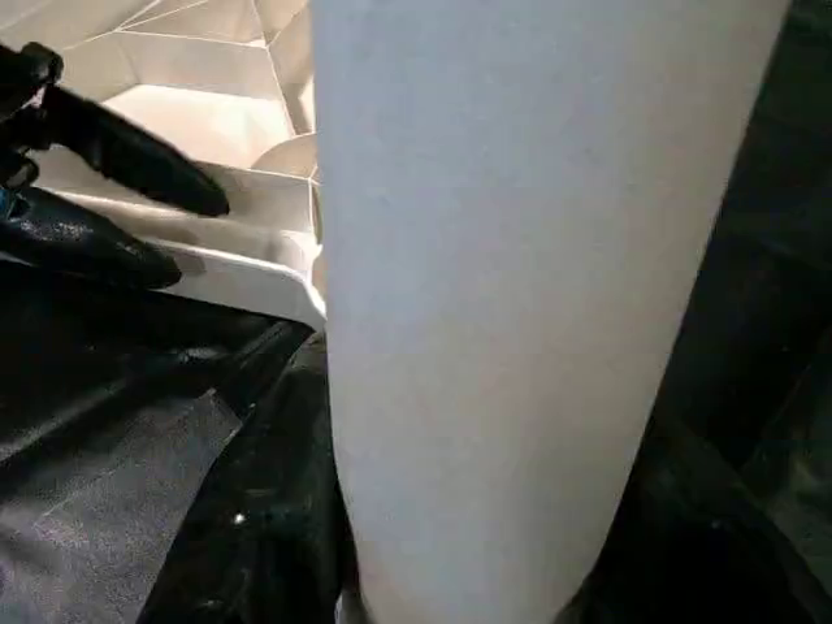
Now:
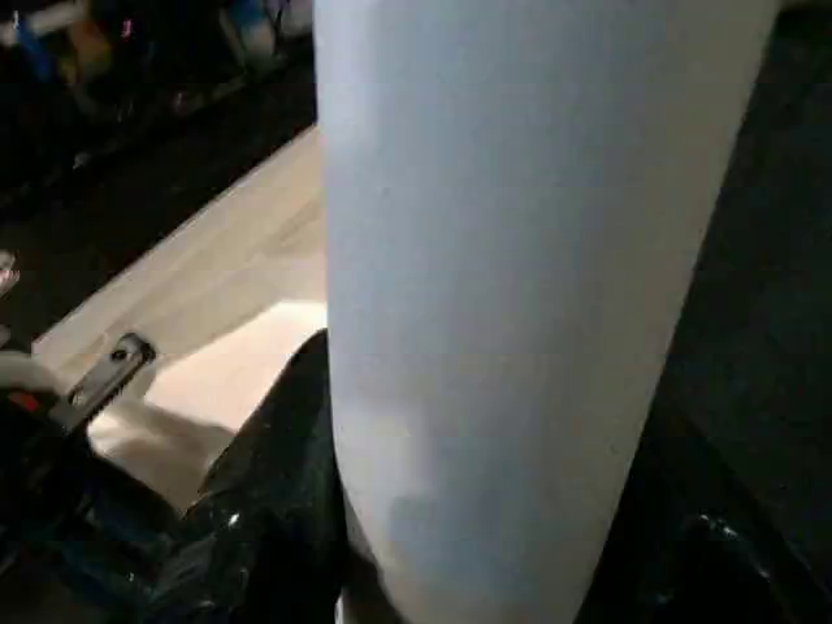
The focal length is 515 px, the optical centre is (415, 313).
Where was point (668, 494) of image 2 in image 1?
on the gripper
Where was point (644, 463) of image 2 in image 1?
on the gripper
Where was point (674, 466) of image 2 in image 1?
on the gripper
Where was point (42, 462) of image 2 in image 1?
out of view
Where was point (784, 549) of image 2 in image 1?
on the gripper
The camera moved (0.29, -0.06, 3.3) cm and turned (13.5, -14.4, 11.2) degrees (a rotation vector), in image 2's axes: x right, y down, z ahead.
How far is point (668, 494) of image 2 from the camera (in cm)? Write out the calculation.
Match in image 1: it moves with the camera, so can't triangulate
Depth ≈ 6.2 cm
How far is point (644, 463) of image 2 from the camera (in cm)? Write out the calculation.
Match in image 1: it moves with the camera, so can't triangulate
Depth ≈ 6.6 cm
